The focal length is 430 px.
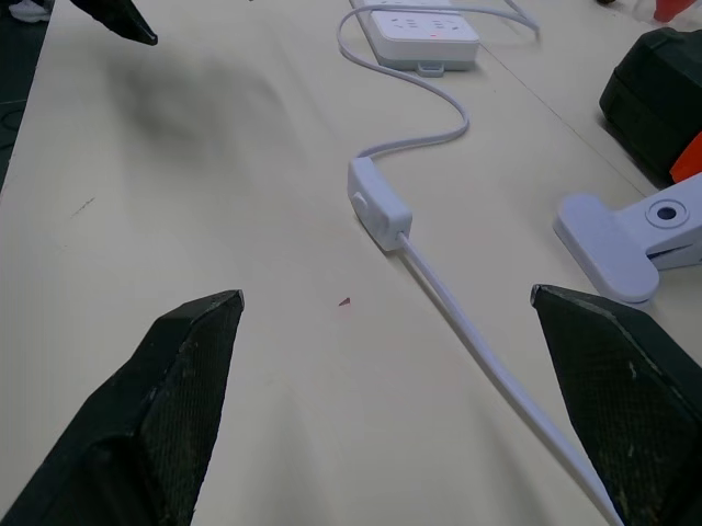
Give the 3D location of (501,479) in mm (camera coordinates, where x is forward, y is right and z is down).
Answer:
(167, 61, 85)

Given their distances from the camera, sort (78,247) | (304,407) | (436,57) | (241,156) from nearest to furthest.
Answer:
(304,407), (78,247), (241,156), (436,57)

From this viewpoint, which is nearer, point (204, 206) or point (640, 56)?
point (204, 206)

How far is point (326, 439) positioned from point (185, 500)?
108 millimetres

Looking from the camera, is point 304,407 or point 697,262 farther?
point 697,262

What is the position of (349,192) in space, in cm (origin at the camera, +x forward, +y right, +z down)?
(25.8, 0.2, -4.2)

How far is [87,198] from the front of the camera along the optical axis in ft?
0.794

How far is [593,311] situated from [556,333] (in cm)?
1.5

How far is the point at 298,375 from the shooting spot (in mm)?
187

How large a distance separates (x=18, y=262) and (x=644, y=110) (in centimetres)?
41.4

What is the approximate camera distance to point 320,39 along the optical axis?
0.402 meters

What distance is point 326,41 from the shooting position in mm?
401

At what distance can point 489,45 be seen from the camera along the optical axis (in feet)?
1.423

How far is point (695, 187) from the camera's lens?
237mm

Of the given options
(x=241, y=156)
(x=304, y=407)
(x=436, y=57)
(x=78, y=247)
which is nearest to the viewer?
(x=304, y=407)

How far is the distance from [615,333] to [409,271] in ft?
0.527

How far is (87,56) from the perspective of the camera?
13.49 inches

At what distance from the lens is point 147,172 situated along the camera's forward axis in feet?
0.855

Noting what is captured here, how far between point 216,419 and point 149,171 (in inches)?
8.58

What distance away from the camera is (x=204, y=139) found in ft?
0.940

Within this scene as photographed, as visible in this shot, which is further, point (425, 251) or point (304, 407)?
point (425, 251)

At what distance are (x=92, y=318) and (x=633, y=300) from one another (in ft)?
0.881

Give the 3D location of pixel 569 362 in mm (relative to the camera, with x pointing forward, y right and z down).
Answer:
(87, 45, 20)
